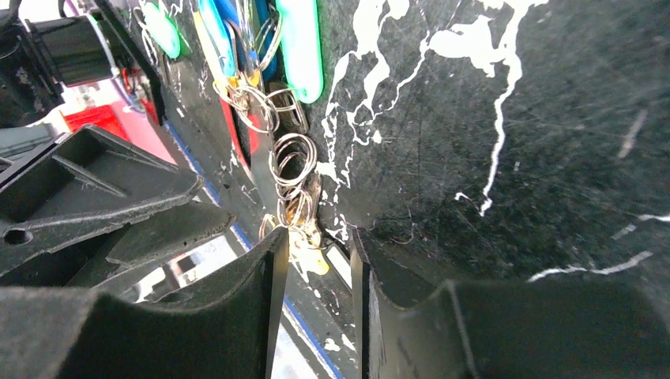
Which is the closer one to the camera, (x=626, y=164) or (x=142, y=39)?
(x=626, y=164)

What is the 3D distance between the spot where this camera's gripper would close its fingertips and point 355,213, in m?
0.019

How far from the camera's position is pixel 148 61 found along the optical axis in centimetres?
31.2

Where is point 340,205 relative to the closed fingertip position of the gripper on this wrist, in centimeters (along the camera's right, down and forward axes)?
(1.0, -1.2, 1.0)

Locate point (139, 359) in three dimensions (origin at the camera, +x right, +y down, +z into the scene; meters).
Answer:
(-0.025, 0.021, 0.043)

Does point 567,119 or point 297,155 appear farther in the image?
point 297,155

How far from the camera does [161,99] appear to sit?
337 mm

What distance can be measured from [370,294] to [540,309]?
0.058 meters

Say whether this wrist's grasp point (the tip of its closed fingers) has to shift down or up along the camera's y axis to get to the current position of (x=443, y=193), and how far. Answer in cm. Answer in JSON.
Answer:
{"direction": "up", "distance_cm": 1.8}

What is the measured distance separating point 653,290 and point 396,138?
75mm

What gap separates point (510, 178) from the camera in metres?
0.089

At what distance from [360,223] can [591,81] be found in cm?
10.1

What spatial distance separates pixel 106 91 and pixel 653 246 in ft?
2.416

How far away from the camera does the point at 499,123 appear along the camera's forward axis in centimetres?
8.5

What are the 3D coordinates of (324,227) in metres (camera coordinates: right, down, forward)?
(-0.006, 0.018, 0.181)

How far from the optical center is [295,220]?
0.605 ft

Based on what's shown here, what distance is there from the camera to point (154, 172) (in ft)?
0.554

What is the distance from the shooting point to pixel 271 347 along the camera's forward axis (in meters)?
0.113

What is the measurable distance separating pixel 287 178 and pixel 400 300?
0.126 m

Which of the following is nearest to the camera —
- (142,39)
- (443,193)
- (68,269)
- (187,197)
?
(443,193)

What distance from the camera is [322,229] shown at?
0.600ft

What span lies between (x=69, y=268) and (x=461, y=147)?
214mm

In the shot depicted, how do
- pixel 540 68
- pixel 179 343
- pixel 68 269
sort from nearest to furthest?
pixel 179 343 < pixel 540 68 < pixel 68 269

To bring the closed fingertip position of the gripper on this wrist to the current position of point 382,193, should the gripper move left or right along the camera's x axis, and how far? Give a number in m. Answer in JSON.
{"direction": "right", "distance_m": 0.026}

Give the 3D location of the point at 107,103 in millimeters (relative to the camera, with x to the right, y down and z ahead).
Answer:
(-434, -171, 644)

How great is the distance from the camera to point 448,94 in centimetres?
9.2
